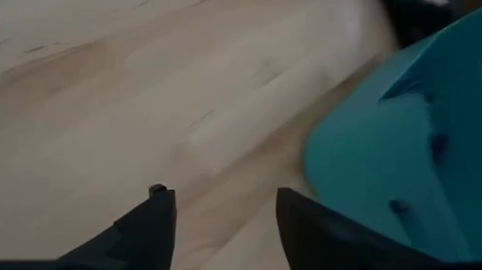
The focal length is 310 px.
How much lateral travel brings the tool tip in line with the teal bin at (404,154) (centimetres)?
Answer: 12.7 cm to the right.
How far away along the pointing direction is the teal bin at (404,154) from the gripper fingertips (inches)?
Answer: 3.8 in.
